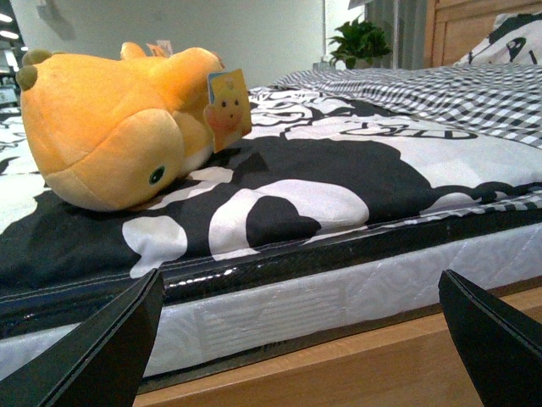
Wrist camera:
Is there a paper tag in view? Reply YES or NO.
YES

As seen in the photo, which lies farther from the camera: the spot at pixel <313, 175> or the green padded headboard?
I can't see the green padded headboard here.

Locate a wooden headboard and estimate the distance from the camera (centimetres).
<466, 30>, 149 cm

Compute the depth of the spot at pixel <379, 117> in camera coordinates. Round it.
52 cm

